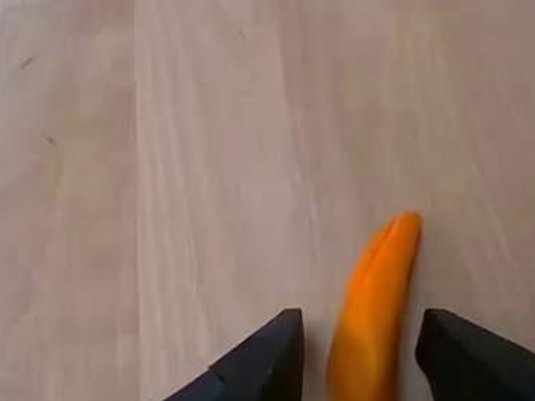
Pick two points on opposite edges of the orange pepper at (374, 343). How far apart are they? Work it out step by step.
Physical size ≈ 1.4 cm
Opposite edges: (333, 338), (398, 347)
Apparent size = √((398 − 333)² + (347 − 338)²) = 66 px
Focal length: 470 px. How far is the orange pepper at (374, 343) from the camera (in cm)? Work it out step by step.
Distance from the camera = focal length × physical size ÷ apparent size = 470 × 1.4 ÷ 66 = 10.0 cm
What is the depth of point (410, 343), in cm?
10.1
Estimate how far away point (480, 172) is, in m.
0.114
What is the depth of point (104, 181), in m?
0.122
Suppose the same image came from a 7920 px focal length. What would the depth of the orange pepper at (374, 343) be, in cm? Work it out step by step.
Distance from the camera = focal length × physical size ÷ apparent size = 7920 × 1.4 ÷ 66 = 168.0 cm
